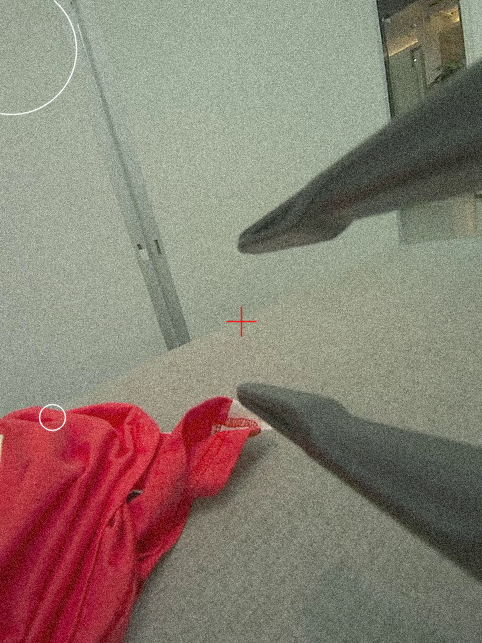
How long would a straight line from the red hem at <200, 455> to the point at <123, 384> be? About 19.0 cm apart.
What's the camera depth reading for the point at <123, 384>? It's 33.4 cm away.
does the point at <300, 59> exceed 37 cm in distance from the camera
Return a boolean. True
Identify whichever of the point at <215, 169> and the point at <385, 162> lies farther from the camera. The point at <215, 169> is more distant.
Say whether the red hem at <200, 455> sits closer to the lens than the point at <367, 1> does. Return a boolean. True
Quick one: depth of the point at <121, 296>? That's 67.3 cm.
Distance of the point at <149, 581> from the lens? Close to 13.7 cm.
